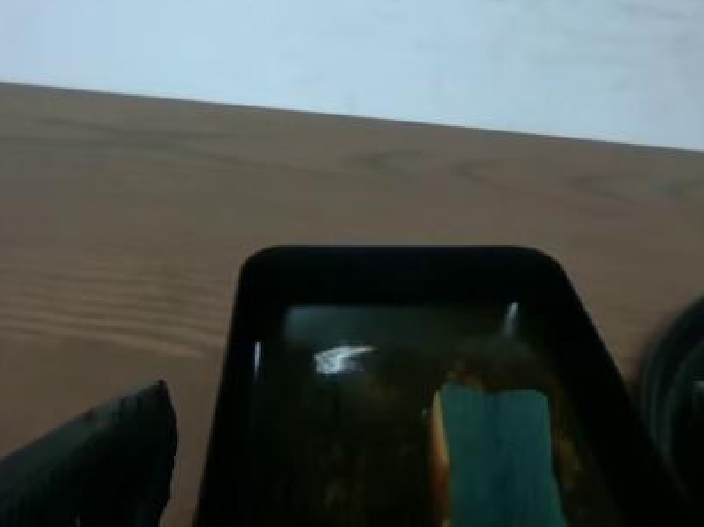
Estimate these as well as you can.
Question: fingertips to the small black rectangular tray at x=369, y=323, forward component along the approach axis only?
Answer: Close to 8.1 inches.

Question: Relative to the gripper, how far over to the left or right is the small black rectangular tray?
Answer: I'd say 1.3 inches left.

